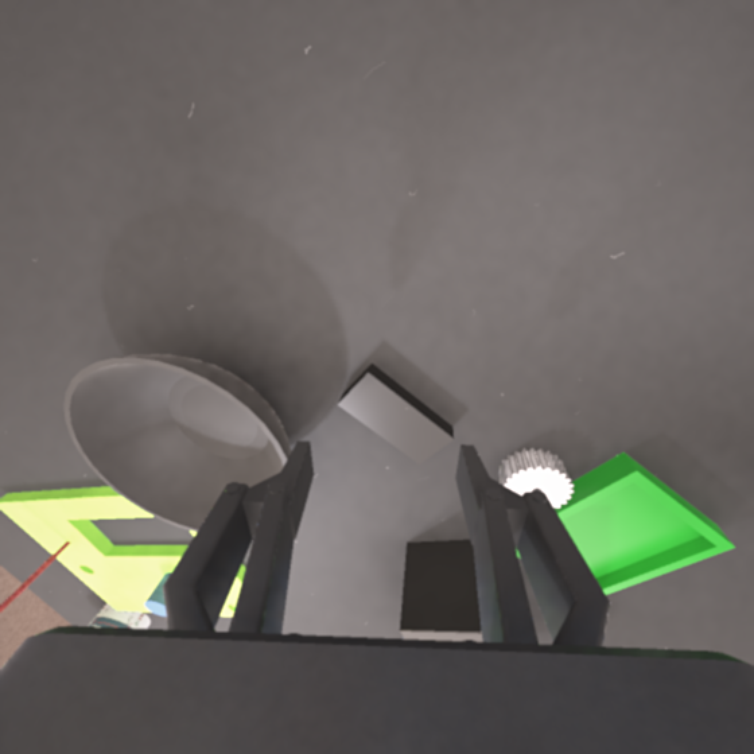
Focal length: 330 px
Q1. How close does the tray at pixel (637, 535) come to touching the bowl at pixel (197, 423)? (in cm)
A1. around 13.7 cm

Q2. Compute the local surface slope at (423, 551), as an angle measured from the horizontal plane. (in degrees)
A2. around 90°

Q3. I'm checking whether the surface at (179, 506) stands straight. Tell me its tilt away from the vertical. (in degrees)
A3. around 22°

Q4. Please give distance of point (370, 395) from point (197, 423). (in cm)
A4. around 12.2 cm

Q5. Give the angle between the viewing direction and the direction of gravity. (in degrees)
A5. around 32°

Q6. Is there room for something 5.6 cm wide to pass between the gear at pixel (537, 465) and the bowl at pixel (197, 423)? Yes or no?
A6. yes

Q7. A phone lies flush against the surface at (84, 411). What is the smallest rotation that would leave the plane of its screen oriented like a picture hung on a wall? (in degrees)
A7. around 18°

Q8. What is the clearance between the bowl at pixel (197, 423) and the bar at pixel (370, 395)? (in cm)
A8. around 3.1 cm

